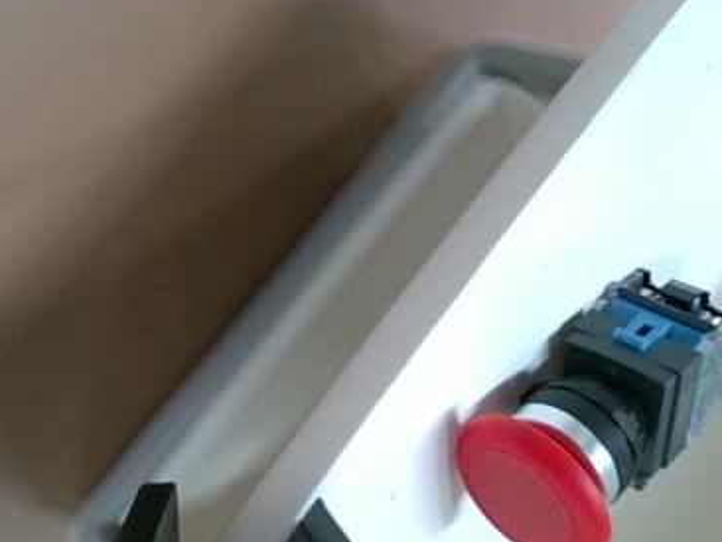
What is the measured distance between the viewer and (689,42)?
21.8cm

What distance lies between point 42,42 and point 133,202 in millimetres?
67

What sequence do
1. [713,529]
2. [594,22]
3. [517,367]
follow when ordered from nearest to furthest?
[517,367]
[713,529]
[594,22]

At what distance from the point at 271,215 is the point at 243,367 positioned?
6.5 centimetres

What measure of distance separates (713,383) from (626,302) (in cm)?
3.3

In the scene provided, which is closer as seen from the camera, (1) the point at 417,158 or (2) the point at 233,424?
(2) the point at 233,424

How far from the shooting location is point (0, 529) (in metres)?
0.288

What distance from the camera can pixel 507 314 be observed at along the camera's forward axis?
21.2 centimetres

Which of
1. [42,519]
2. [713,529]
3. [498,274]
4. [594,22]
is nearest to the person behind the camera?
[498,274]

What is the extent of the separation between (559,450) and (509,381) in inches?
1.11

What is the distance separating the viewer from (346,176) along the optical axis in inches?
13.61

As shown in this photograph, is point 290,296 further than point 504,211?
Yes

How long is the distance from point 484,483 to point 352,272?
5.67 inches

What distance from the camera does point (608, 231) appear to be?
23.0 centimetres

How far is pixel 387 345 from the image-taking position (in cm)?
15.5

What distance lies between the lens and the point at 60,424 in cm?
28.9

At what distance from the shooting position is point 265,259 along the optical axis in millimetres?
330

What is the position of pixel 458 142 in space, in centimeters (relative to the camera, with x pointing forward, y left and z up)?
(36.0, -4.5, 6.0)

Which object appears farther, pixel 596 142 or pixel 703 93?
pixel 703 93

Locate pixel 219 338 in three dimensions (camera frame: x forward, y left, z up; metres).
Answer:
(0.329, 0.061, -0.029)

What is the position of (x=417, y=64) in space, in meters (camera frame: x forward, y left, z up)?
(0.348, -0.025, 0.094)

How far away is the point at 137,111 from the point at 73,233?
0.158ft

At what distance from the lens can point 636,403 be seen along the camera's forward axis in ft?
0.715
